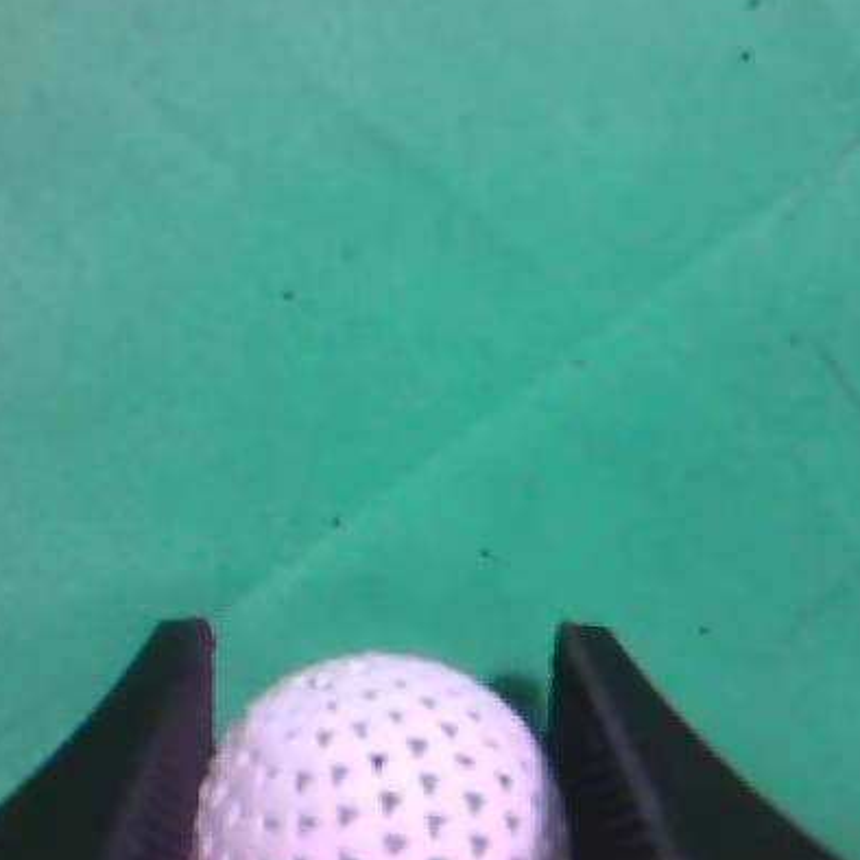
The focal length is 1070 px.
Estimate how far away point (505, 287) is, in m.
0.134
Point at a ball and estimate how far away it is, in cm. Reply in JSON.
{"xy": [383, 841], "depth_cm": 9.5}
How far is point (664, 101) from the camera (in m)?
0.134
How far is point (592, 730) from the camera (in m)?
0.096
